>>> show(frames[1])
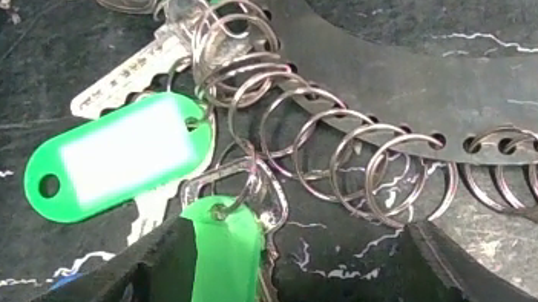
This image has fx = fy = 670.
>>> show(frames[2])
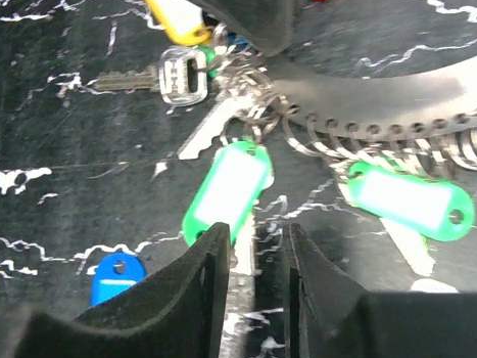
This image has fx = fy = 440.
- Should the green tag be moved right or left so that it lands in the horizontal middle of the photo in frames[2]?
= left
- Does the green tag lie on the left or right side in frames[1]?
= left
